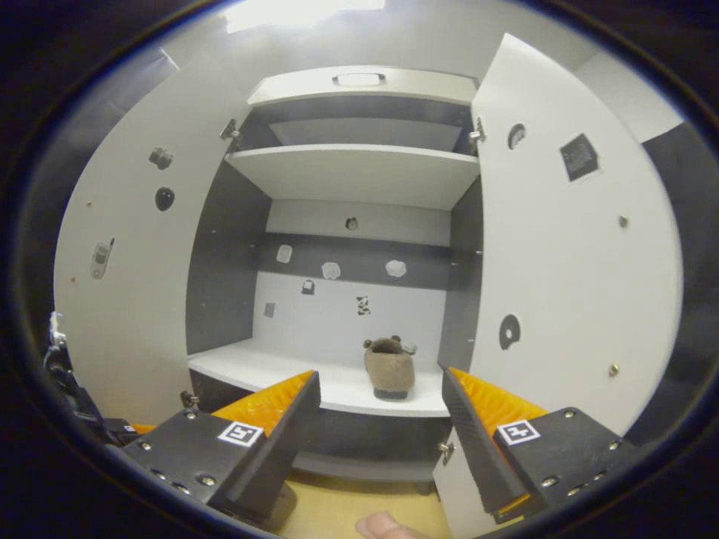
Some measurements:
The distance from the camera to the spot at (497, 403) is 8.3cm.
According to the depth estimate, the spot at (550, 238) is 15.1cm from the camera.
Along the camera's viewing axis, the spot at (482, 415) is 7.7cm out.
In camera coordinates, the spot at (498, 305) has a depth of 23.5cm.
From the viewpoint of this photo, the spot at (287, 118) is 45.3cm away.
